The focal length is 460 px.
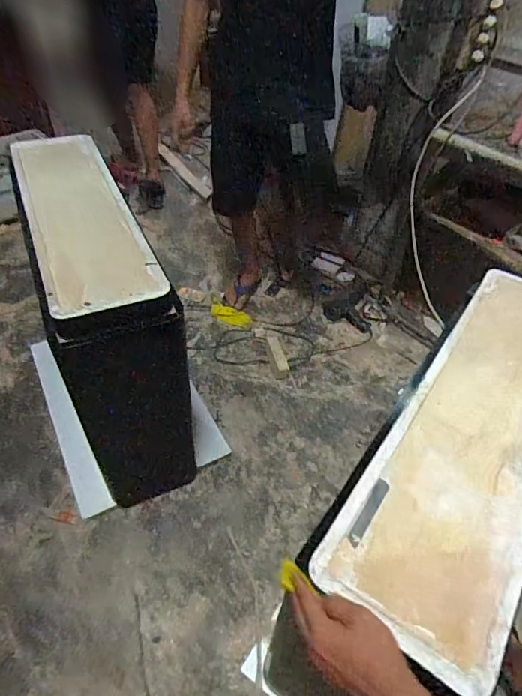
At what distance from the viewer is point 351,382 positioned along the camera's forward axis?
159.6 cm

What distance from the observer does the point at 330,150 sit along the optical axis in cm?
173.8

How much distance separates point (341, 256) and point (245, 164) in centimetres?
56.2

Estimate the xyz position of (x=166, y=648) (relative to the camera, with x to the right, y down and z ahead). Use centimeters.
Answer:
(-21.2, 67.8, 103.2)

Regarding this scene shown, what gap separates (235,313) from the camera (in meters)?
1.762

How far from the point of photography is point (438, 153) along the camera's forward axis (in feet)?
4.422

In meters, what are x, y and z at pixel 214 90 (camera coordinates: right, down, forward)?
(-0.164, -0.915, 1.623)

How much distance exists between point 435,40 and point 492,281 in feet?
2.935

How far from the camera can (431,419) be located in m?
0.693

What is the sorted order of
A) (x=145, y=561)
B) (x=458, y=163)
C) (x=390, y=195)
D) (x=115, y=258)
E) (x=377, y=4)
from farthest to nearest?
(x=390, y=195) > (x=377, y=4) > (x=458, y=163) > (x=145, y=561) > (x=115, y=258)

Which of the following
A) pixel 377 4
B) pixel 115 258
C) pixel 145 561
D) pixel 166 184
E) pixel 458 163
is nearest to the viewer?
pixel 115 258

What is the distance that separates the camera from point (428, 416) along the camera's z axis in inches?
27.37

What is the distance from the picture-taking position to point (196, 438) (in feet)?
4.531

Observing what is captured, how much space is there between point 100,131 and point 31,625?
228.3 cm

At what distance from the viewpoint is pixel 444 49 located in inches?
54.16

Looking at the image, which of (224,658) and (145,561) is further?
(145,561)

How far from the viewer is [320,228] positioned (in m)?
2.023

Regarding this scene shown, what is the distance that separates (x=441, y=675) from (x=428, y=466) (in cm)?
24.2

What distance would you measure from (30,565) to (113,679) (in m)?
0.339

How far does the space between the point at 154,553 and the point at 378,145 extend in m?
1.536

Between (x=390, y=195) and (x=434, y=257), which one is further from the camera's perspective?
(x=390, y=195)

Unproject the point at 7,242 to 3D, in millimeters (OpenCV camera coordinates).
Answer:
(-1047, -435, 1886)
